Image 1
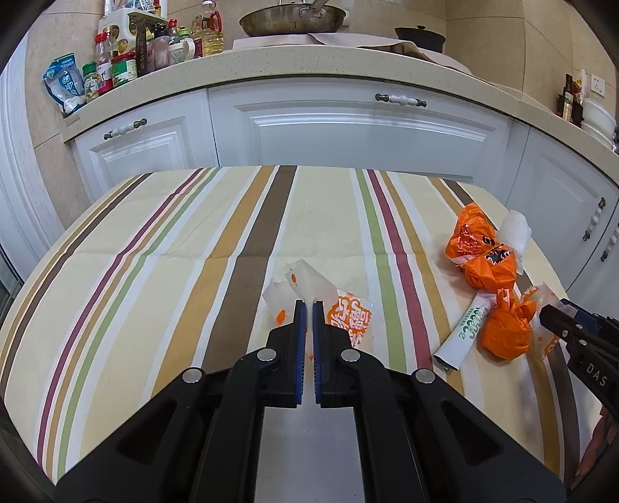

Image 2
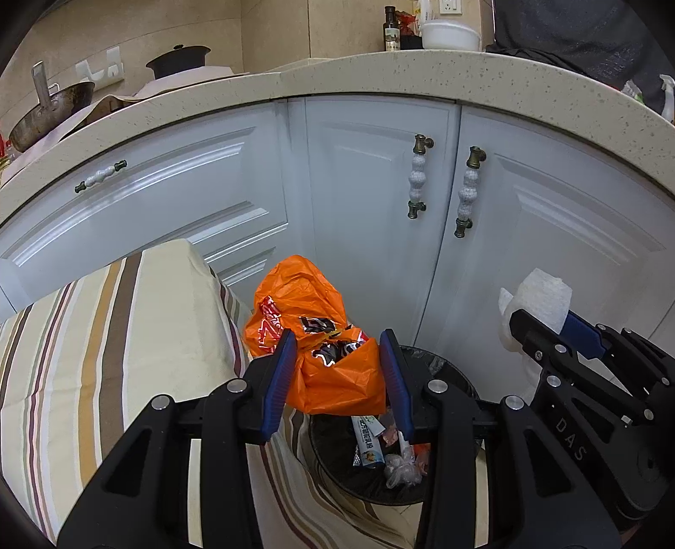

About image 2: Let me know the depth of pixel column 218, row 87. 0.37 meters
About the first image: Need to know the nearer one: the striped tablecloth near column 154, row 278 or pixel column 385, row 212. the striped tablecloth near column 154, row 278
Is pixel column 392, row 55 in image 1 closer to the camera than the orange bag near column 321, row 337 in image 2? no
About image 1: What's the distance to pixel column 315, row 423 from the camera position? 0.11 meters
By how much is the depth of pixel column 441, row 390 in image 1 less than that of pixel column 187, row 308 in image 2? 0.16 meters
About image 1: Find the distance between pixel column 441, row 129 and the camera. 0.46 meters
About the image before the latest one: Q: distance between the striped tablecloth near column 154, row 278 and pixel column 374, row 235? 0.23 meters
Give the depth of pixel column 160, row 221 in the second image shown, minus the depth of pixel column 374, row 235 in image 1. 0.20 meters
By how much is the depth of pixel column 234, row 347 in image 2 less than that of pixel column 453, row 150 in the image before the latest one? 0.28 meters
